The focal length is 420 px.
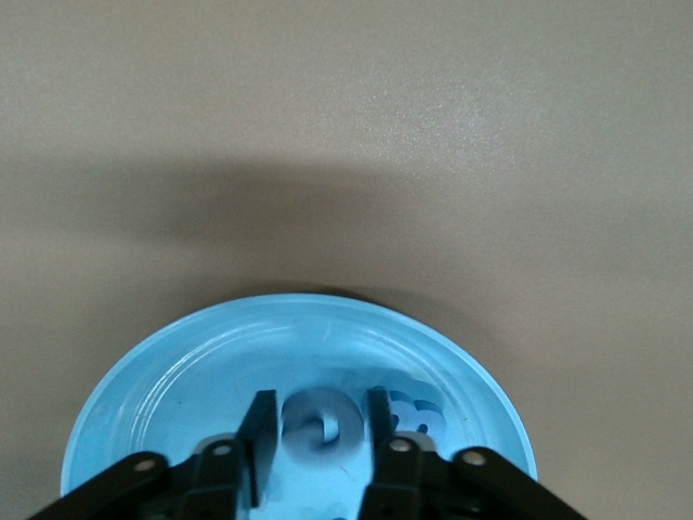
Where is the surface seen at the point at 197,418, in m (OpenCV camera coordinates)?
(-0.068, 0.071, 0.188)

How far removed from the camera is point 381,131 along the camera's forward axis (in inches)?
6.48

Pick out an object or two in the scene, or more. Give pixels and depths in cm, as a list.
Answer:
- blue plate [162,368]: 17.5 cm

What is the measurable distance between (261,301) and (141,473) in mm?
65

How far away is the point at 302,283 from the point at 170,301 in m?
0.057

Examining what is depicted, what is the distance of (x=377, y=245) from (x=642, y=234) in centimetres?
11.1

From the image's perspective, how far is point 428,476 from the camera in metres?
0.108

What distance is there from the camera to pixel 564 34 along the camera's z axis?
15.7cm

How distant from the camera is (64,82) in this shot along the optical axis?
6.27 inches

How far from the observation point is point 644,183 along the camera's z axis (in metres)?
0.169

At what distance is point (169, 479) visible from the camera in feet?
0.359

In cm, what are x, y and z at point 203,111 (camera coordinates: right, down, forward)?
(-5.7, -5.9, 16.2)

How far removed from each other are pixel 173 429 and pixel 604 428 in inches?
7.82

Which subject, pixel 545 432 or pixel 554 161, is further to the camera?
pixel 545 432

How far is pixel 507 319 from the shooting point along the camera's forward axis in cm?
18.2

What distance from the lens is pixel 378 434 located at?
0.125m

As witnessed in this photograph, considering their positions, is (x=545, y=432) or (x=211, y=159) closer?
(x=211, y=159)
